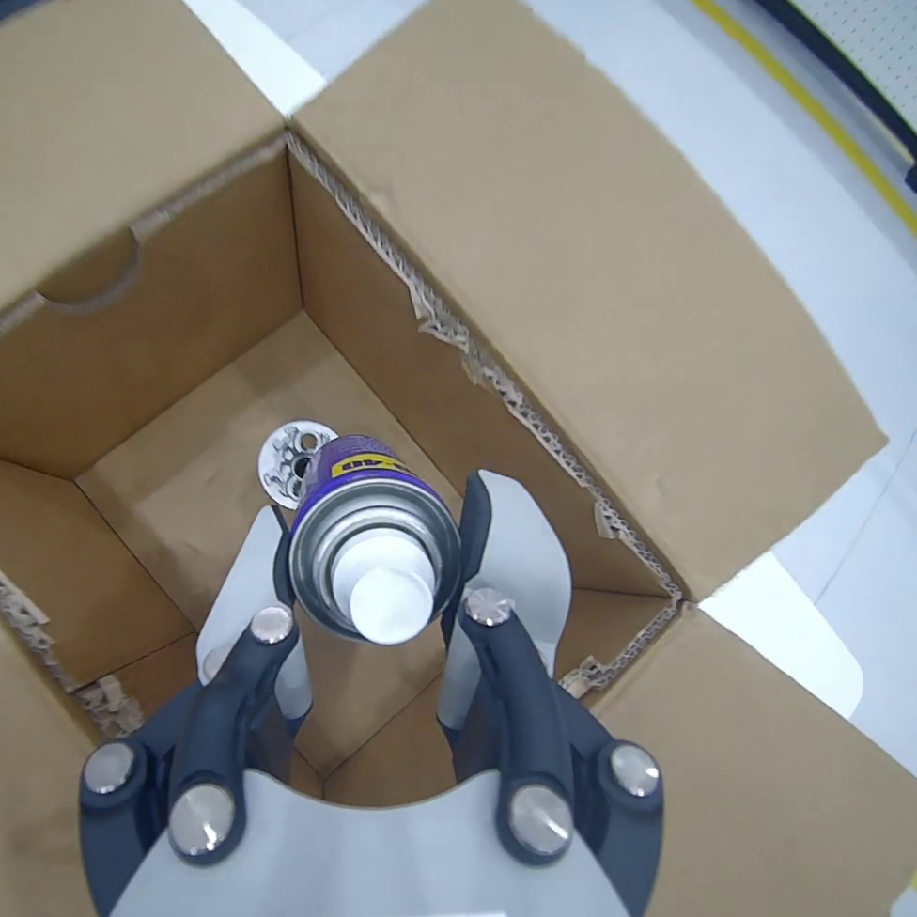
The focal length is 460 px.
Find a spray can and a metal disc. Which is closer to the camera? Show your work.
Spray can: at (373, 541), depth ≈ 10.1 cm
Metal disc: at (284, 457), depth ≈ 29.3 cm
Depths: 10.1 < 29.3
Closer to the camera: spray can
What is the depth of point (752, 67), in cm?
126.4
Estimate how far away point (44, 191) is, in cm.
19.1
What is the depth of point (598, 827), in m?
0.07
